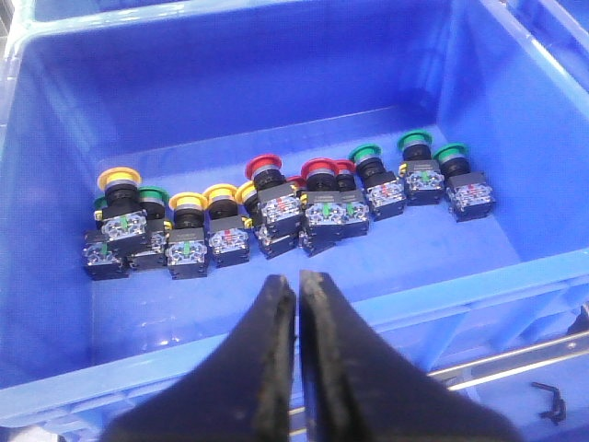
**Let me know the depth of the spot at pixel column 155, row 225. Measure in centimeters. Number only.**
42.2

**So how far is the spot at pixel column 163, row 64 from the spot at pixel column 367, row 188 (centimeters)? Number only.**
23.4

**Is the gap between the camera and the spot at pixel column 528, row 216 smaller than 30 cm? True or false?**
False

